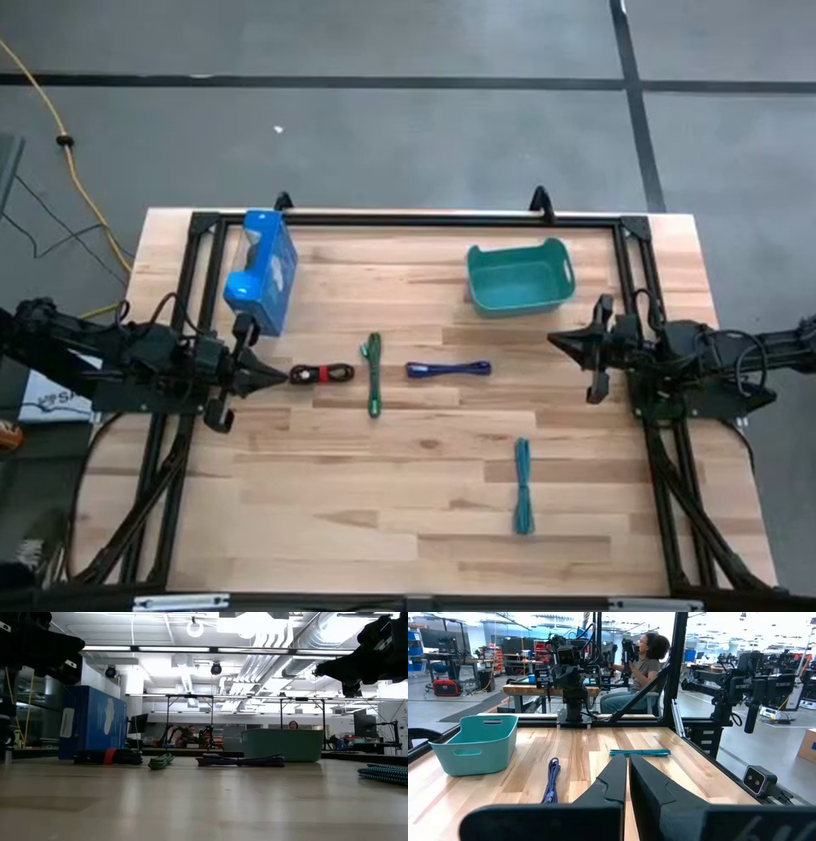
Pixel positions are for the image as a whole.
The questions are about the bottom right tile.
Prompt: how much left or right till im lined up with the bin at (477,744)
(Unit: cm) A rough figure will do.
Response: left 28 cm

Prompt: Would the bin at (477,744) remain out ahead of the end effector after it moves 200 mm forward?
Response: yep

